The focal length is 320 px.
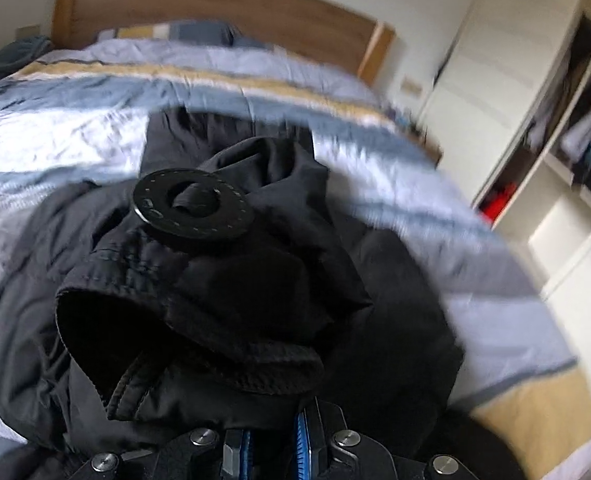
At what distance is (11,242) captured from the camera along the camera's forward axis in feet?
0.978

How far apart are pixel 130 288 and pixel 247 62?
1466 mm

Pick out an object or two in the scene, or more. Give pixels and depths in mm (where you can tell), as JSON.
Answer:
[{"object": "large black padded jacket", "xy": [217, 303], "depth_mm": 88}, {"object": "round black disc", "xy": [193, 210]}]

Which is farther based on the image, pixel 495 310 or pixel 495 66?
pixel 495 66

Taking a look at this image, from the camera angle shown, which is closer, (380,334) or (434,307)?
(380,334)

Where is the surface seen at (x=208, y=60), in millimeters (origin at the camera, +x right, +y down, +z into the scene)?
(-358, -807, 1218)

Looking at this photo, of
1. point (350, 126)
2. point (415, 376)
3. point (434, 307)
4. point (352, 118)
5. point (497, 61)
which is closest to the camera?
point (415, 376)

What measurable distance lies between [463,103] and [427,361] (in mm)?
2005

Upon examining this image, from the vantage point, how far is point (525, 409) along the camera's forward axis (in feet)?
1.258

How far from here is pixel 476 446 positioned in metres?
0.253

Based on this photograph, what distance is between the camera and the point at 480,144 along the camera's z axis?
1614 millimetres

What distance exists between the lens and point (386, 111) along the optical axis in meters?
1.923

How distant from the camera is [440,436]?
0.832 ft

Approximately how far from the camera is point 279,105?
103.8 centimetres

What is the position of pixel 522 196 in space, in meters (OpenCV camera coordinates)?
(1.254, -0.300, 1.451)

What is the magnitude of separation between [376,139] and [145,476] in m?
1.184

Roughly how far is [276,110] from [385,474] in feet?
3.429

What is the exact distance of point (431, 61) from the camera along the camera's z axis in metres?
1.815
